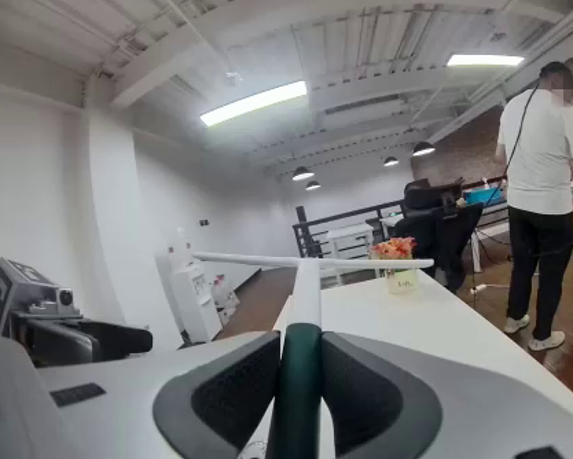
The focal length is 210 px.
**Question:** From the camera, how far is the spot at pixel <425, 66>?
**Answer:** Maybe 7.4 feet.

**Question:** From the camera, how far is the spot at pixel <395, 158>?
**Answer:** Maybe 13.4 feet.

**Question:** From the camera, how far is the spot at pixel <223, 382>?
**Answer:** Maybe 0.2 feet.

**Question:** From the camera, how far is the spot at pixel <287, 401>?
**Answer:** Maybe 0.3 feet.

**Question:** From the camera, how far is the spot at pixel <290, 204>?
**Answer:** Maybe 15.0 feet.

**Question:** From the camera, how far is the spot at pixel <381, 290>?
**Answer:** Maybe 2.4 feet.

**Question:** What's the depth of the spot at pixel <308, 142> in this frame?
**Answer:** It's roughly 13.6 feet from the lens.

